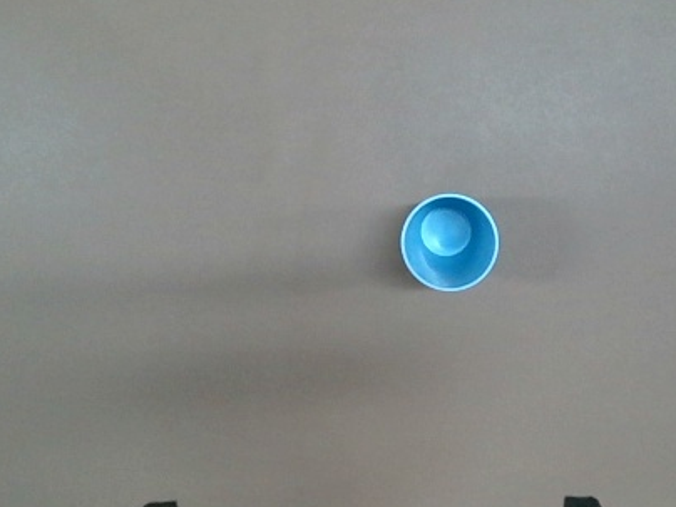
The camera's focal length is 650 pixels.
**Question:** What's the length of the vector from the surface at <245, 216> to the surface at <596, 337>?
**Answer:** 14.3 inches

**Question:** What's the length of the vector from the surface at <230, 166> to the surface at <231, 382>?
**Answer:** 8.5 inches

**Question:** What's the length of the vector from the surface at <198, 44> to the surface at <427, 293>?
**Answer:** 12.5 inches

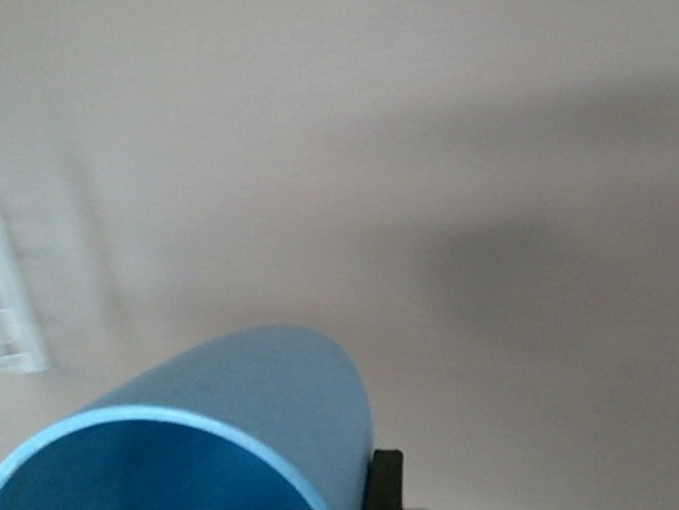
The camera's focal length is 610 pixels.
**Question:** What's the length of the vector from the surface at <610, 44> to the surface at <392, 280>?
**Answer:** 8.0 inches

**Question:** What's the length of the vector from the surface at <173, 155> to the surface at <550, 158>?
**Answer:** 12.9 inches

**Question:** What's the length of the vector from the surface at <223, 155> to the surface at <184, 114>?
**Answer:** 2.0 inches

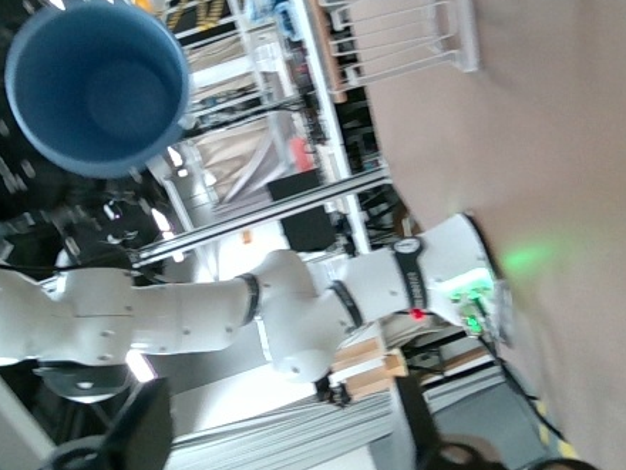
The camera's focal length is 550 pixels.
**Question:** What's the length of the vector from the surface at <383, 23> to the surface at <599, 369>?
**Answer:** 26.4 inches

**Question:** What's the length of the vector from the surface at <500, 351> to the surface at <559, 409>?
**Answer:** 9.1 inches

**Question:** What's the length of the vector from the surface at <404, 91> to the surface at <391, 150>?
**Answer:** 13.0 inches

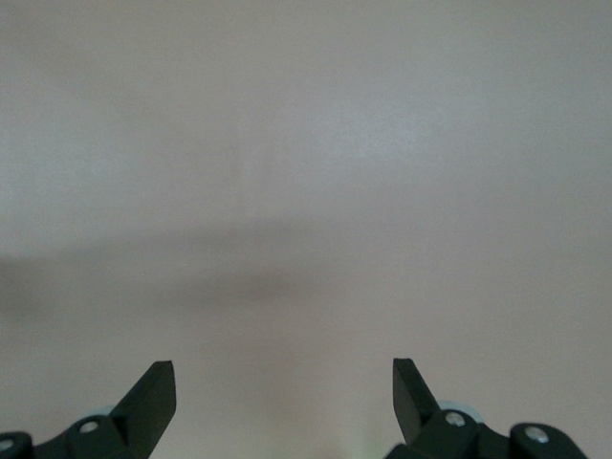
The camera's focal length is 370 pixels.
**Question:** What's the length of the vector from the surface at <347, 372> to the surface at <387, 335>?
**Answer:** 3.9 inches

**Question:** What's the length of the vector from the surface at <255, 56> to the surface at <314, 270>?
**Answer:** 14.2 inches

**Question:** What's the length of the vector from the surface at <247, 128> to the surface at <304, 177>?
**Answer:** 4.8 inches

